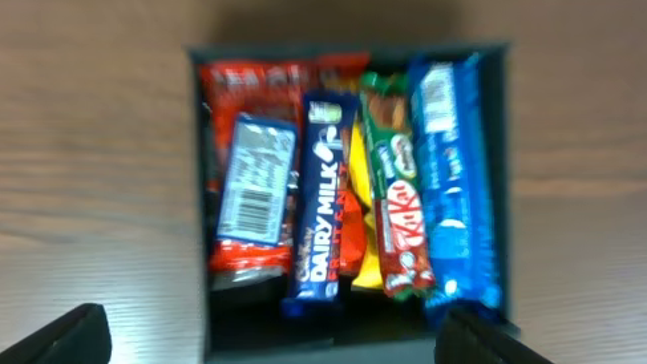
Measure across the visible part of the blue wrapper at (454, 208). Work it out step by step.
True span: about 15.0 cm
Edge pixels: (441, 63), (463, 301)
Span in pixels = sqrt((463 - 441)^2 + (301 - 63)^2) = 239 px
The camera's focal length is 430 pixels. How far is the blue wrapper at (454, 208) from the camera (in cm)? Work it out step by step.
Depth = focal length * true span / span in pixels = 430 * 15.0 / 239 = 27.0 cm
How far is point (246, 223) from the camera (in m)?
0.271
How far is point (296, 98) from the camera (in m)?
0.286
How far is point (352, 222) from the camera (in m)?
0.285
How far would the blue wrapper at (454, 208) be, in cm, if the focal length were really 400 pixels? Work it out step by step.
Depth = focal length * true span / span in pixels = 400 * 15.0 / 239 = 25.1 cm
